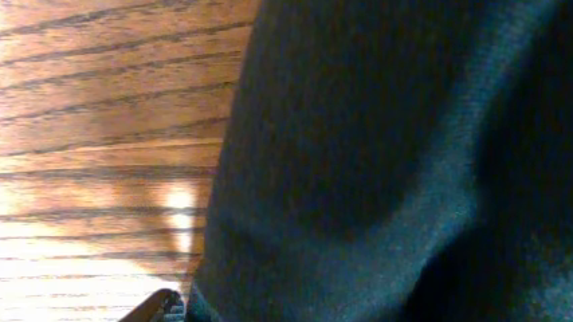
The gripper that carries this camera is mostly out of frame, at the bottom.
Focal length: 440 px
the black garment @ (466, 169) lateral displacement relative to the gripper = Right by 1.4 in
